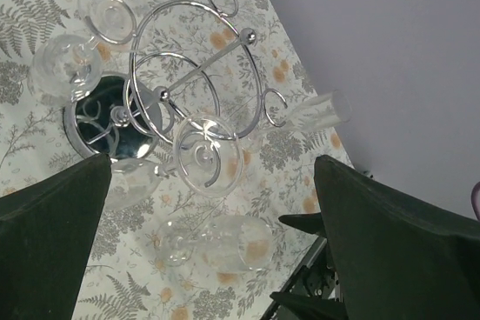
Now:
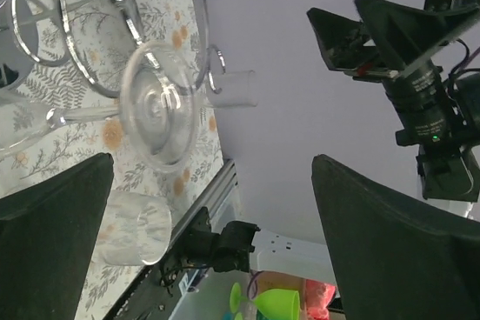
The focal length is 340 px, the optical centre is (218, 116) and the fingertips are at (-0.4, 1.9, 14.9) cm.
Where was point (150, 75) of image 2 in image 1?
[196, 135]
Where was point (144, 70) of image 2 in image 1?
[191, 133]
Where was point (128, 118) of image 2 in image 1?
[180, 168]
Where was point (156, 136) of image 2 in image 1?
[209, 174]
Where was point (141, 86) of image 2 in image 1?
[190, 144]
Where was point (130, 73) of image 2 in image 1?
[175, 141]
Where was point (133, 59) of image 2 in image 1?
[178, 129]
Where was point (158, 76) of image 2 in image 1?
[203, 135]
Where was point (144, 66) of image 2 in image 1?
[191, 131]
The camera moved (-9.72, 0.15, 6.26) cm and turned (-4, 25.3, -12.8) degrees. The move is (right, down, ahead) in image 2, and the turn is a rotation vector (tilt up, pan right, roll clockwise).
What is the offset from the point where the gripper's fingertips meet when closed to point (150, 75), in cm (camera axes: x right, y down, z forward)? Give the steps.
Match in image 1: (196, 135)
Lens distortion: small
Without the rotation = (196, 135) rotated by (4, -25.3, 12.8) degrees = (29, 87)
Shift in x = 29 - 150 = -121 px
Pixels from centre = 29 - 218 = -189 px
Depth = (focal length · move right - pixels from centre · move ahead) / shift = (340 · (-9.72) - (-189) · 6.26) / (-121) = (-3304.8 - (-1183.14)) / (-121) = -2121.66 / (-121) = 17.5 cm
Right of the camera = (x - centre x) · depth / focal length = (150 - 218) · 17.5 / 340 = -3.5 cm
Down from the camera = (y - centre y) · depth / focal length = (75 - 116) · 17.5 / 340 = -2.1 cm
From the fingertips = (right, down, depth) - fingertips = (-3.5, -2.1, 17.5) - (-0.4, 1.9, 14.9) = (-3.1, -4.0, 2.6) cm
Would closing now pinch that exact spot? no
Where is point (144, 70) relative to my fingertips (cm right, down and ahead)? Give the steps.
Match in image 1: (191, 133)
Lens distortion: small
Without the rotation = (191, 133) rotated by (4, -25.3, 12.8) degrees = (23, 84)
Shift in x = 23 - 144 = -121 px
Pixels from centre = 23 - 218 = -195 px
Depth = (focal length · move right - pixels from centre · move ahead) / shift = (340 · (-9.72) - (-195) · 6.26) / (-121) = (-3304.8 - (-1220.7)) / (-121) = -2084.1 / (-121) = 17.2 cm
Right of the camera = (x - centre x) · depth / focal length = (144 - 218) · 17.2 / 340 = -3.7 cm
Down from the camera = (y - centre y) · depth / focal length = (70 - 116) · 17.2 / 340 = -2.3 cm
From the fingertips = (right, down, depth) - fingertips = (-3.7, -2.3, 17.2) - (-0.4, 1.9, 14.9) = (-3.3, -4.2, 2.3) cm
Would closing now pinch that exact spot? no
